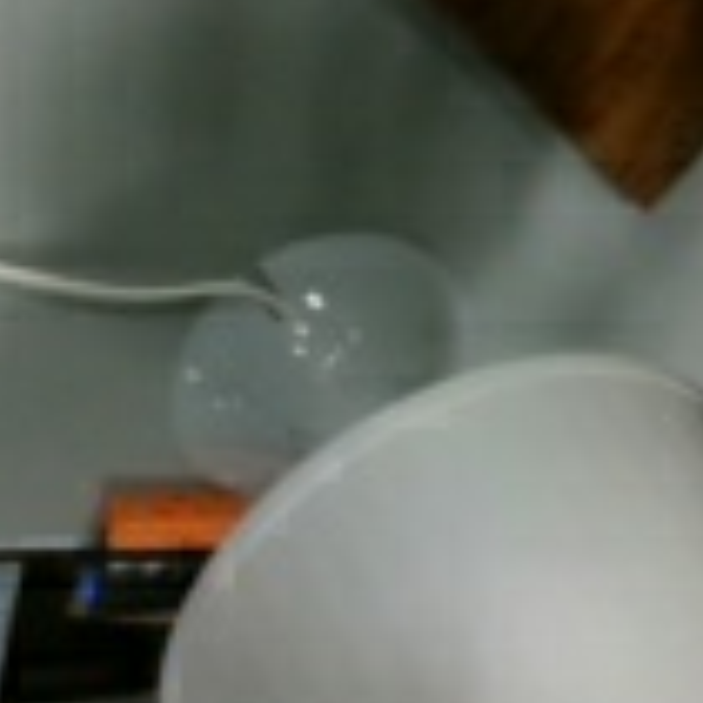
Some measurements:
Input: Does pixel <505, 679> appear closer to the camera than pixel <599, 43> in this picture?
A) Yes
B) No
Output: A
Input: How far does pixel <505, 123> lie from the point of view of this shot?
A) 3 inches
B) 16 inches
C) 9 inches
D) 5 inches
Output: B
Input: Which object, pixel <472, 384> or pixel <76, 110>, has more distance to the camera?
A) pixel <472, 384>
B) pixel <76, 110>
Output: B
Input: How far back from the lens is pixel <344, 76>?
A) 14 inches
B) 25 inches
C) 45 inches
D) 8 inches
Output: A
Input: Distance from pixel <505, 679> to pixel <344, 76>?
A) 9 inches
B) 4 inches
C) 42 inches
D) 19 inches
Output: A
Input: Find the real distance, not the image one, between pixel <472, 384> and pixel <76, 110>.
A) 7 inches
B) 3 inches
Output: A
